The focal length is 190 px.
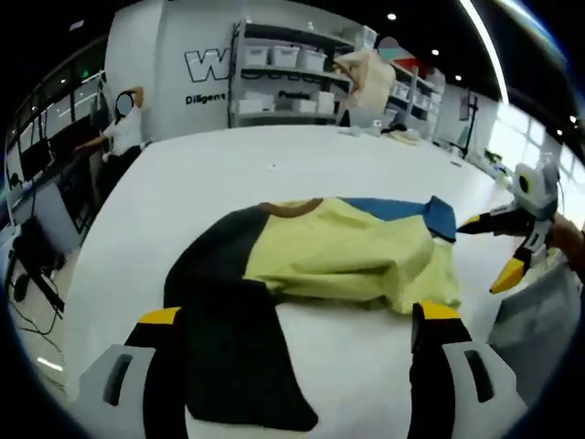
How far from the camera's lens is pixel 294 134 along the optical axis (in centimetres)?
83.8

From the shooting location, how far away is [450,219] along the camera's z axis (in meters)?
0.339

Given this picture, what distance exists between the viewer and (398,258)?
169 mm

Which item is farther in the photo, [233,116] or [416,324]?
[233,116]

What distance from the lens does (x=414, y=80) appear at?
2.334m

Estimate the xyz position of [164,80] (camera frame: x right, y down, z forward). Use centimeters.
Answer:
(-162.6, -169.1, 149.8)

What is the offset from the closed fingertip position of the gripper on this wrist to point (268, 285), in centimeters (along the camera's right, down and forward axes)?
(-2.6, 1.6, 6.1)

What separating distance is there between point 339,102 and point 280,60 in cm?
102.4

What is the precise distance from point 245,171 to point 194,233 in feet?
0.782

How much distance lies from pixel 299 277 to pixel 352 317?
0.079m

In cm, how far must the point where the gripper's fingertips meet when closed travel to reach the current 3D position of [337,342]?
9.7

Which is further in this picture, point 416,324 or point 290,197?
point 290,197

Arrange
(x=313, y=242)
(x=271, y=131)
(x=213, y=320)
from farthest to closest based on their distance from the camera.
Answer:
1. (x=271, y=131)
2. (x=313, y=242)
3. (x=213, y=320)

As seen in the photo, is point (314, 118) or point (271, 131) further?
point (314, 118)

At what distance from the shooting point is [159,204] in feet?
1.074

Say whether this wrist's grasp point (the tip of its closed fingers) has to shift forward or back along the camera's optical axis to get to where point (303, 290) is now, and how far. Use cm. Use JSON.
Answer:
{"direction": "forward", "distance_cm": 6.3}

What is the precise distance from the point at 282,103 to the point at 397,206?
271.2cm

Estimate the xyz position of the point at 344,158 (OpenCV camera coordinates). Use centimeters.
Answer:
(15.7, -19.9, 61.0)

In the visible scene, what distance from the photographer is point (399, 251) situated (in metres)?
0.181

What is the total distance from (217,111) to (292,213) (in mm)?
2514

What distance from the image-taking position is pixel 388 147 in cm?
87.9

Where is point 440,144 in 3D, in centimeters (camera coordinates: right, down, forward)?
(150.3, -77.3, 151.5)

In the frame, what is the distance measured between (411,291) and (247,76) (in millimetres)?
2816

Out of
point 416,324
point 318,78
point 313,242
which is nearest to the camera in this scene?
point 416,324

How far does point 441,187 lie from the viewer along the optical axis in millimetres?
537

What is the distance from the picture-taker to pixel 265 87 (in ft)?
7.315

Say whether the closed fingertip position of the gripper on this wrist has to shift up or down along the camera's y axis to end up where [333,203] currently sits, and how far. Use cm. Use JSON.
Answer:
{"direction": "up", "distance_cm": 7.7}
